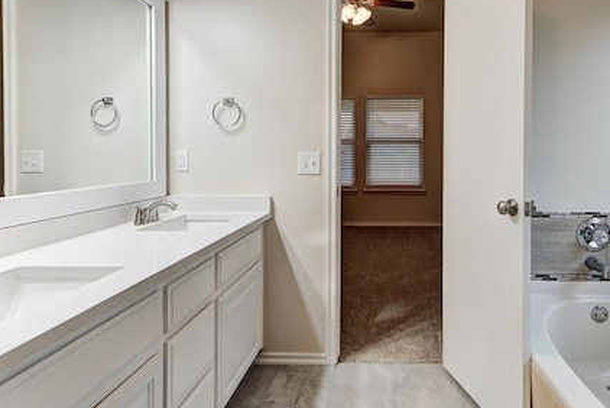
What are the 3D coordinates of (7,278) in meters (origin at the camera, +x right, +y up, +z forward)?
(-0.77, -0.19, 1.19)

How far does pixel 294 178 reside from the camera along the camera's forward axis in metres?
2.08

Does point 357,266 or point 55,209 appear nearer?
point 55,209

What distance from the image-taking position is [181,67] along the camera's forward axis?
212 centimetres

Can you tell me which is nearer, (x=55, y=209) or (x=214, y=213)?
(x=55, y=209)

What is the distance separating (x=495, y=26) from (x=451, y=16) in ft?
1.20

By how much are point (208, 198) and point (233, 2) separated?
41.3 inches

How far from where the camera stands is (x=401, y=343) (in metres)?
2.26

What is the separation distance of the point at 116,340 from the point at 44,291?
330mm

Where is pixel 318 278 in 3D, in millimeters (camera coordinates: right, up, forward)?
(90, -387, 2107)

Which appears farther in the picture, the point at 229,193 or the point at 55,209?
the point at 229,193

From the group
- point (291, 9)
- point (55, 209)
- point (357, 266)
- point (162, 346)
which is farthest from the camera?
point (357, 266)

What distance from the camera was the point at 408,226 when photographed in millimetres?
5222

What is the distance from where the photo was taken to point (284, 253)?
213 centimetres

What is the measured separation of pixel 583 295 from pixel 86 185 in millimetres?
2279

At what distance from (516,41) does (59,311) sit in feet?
5.06

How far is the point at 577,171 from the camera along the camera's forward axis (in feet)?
5.62

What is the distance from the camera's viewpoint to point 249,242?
1871mm

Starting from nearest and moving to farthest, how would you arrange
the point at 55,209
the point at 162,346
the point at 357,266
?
the point at 162,346 < the point at 55,209 < the point at 357,266

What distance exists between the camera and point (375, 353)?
7.15 feet

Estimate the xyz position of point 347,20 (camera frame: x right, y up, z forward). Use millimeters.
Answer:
(365, 1548, 3085)

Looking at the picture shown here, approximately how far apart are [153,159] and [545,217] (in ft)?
6.60

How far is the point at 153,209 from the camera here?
1938mm
